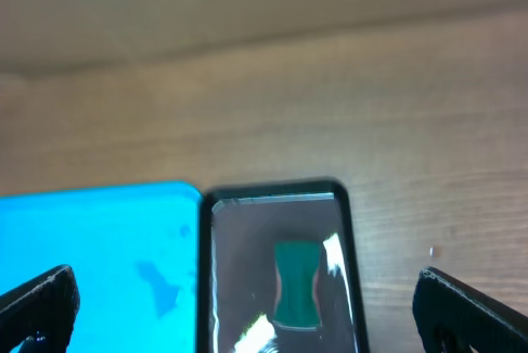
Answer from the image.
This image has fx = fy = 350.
- Is the green sponge's width under 3 centimeters?
- no
- Longest side of the green sponge — how long in cm?
- Approximately 9.5 centimeters.
